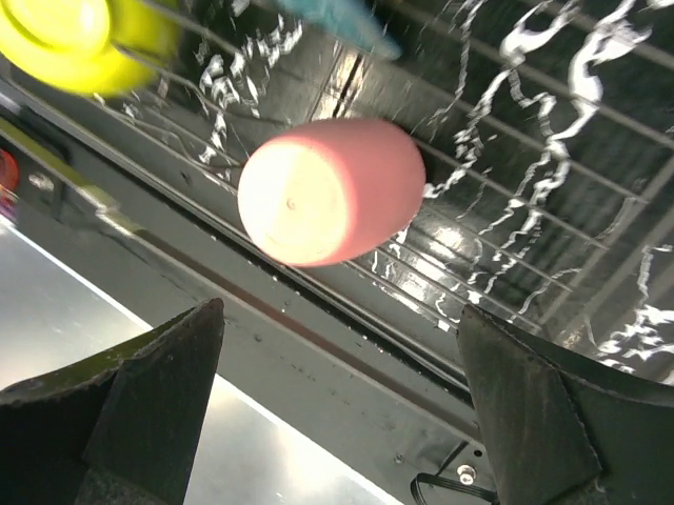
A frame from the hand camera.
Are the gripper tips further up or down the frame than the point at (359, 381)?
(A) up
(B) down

A

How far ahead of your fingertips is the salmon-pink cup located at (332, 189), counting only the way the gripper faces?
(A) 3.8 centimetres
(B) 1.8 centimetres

A

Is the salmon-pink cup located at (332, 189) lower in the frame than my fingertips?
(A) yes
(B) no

B

